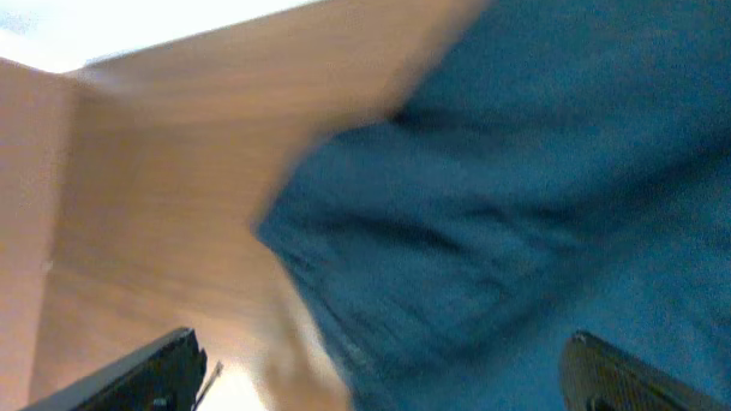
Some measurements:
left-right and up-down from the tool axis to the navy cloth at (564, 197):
0.14 m to the right, 0.04 m down
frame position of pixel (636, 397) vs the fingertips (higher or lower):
lower
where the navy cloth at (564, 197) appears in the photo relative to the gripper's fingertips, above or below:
above
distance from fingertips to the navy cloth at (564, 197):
0.24 m
